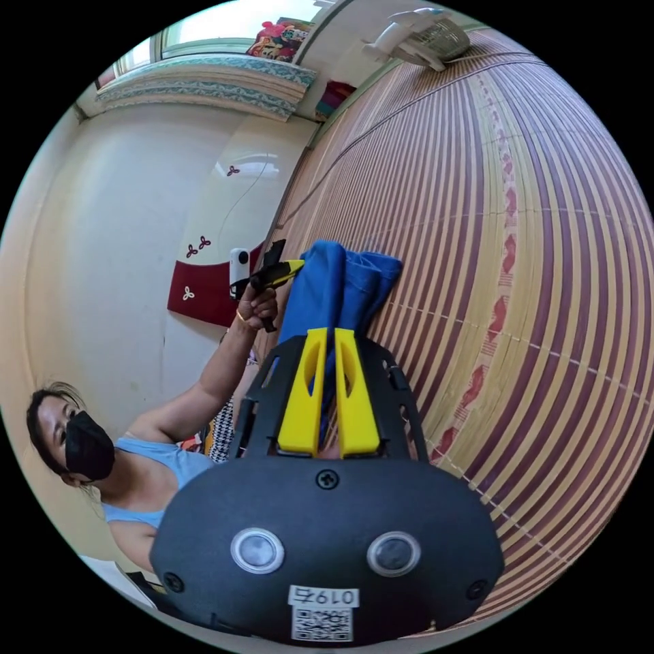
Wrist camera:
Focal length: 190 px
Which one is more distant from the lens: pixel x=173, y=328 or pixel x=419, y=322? pixel x=173, y=328
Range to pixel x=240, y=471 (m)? 0.044
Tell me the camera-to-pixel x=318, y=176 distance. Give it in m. 0.667
